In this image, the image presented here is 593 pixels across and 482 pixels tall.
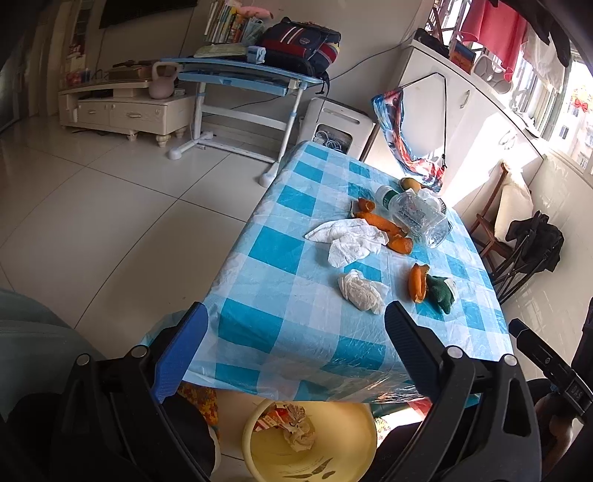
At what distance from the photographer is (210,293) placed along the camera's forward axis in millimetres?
203

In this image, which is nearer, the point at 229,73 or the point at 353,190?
the point at 353,190

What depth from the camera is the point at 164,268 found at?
671mm

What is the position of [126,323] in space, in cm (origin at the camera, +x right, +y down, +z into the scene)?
(-49.2, 24.3, 49.9)

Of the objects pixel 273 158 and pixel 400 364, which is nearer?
pixel 400 364

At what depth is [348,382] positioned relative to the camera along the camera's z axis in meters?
0.224

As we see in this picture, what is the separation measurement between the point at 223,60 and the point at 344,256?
0.962 m

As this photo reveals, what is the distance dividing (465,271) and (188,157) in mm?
1384

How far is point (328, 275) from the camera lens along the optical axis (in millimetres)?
262

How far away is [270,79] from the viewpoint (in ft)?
2.652

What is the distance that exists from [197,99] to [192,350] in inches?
58.19

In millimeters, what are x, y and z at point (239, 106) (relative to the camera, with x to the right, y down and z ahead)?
(-367, -882, 1286)

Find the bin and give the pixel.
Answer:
(259,438)

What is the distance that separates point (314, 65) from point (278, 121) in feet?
1.452

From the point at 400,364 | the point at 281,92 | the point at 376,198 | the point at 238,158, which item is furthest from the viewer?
the point at 238,158

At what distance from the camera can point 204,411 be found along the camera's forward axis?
351 millimetres

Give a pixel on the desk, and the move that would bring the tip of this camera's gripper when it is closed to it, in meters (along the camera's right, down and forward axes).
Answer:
[282,334], offset (-0.011, 0.051, 0.066)

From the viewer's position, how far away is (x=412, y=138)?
1030mm

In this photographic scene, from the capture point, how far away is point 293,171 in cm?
41.6
